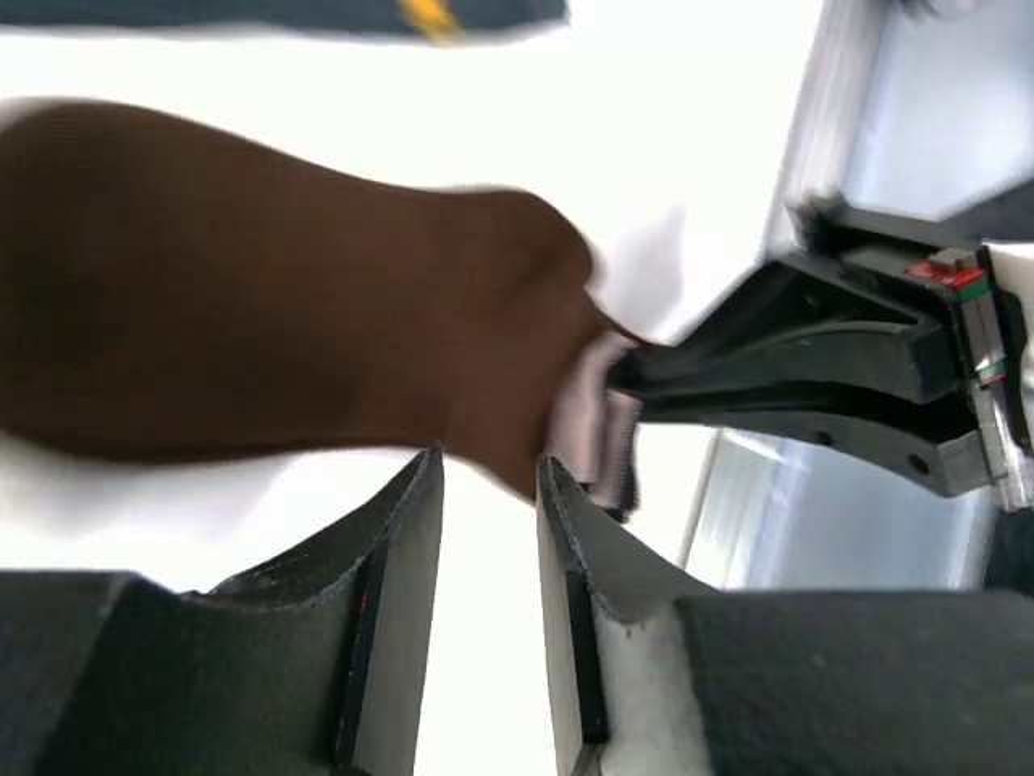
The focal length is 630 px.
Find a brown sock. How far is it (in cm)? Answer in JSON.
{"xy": [217, 298], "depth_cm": 16.3}
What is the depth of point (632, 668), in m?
0.04
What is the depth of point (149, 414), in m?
0.16
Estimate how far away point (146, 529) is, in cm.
16.1
